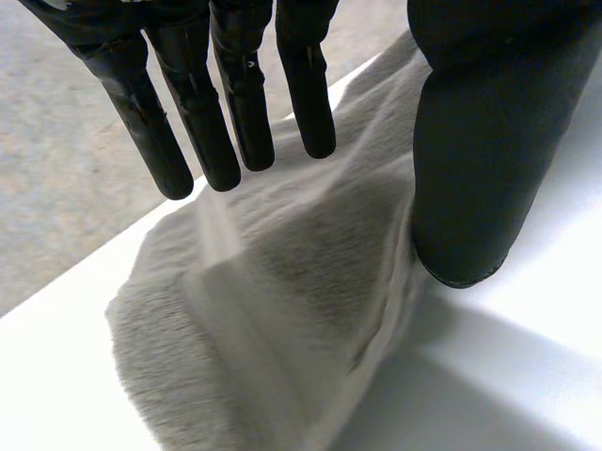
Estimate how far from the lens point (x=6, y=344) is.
around 44.6 centimeters

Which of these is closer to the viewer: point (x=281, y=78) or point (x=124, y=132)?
point (x=124, y=132)

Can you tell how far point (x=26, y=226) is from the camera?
around 54.2 centimeters

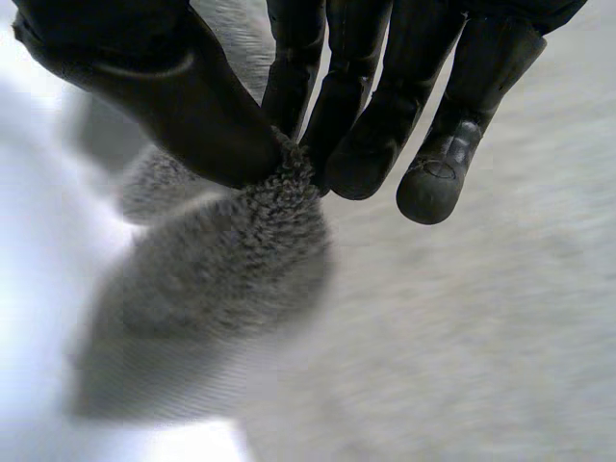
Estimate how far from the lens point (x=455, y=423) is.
around 52.5 centimeters

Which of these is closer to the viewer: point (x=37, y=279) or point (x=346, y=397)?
point (x=37, y=279)

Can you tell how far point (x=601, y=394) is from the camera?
around 49.2 centimeters

